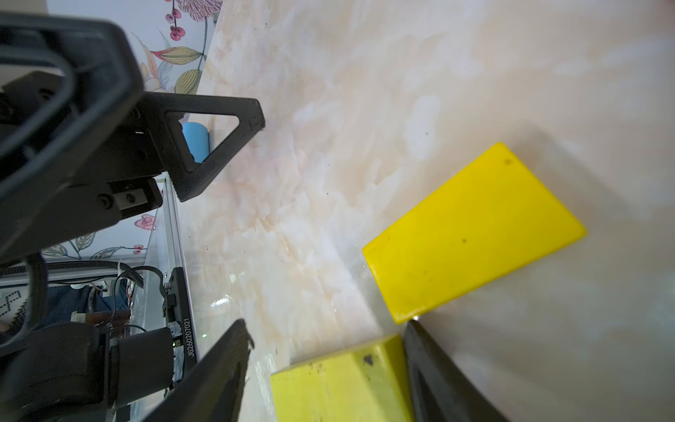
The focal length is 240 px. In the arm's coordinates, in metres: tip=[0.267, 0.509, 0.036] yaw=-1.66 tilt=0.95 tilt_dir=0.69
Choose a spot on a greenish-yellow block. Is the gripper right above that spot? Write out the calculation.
Greenish-yellow block: pixel (340, 379)
Going straight down, the gripper lands at: (365, 326)
Gap right in the image: about -0.004 m
Gap up in the image: about -0.018 m
Image right, in the arm's axes = (cos(yaw), sin(yaw)) = (cos(-1.66), sin(-1.66)) = (-0.089, -0.996)
Image up, in the arm's axes = (-sin(yaw), cos(yaw)) = (0.996, -0.089)
Move = gap right * image right + gap up * image up = -0.004 * (-0.089, -0.996) + (-0.018) * (0.996, -0.089) = (-0.018, 0.006) m
Target = tip + move = (0.267, 0.509) + (-0.018, 0.006) = (0.249, 0.515) m
Distance to move = sqrt((-0.018)^2 + 0.006^2) = 0.019 m
Lined up (within 0.02 m)? 0.019 < 0.02, so yes
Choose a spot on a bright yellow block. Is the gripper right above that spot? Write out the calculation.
Bright yellow block: pixel (470, 233)
Going straight down, the gripper lands at: (365, 326)
Gap right in the image: about 0.051 m
Gap up in the image: about 0.039 m
Image right, in the arm's axes = (cos(yaw), sin(yaw)) = (cos(-1.66), sin(-1.66)) = (-0.089, -0.996)
Image up, in the arm's axes = (-sin(yaw), cos(yaw)) = (0.996, -0.089)
Move = gap right * image right + gap up * image up = 0.051 * (-0.089, -0.996) + 0.039 * (0.996, -0.089) = (0.034, -0.054) m
Target = tip + move = (0.267, 0.509) + (0.034, -0.054) = (0.301, 0.455) m
Distance to move = sqrt(0.034^2 + (-0.054)^2) = 0.064 m
Lined up (within 0.02 m)? 0.064 >= 0.02, so no
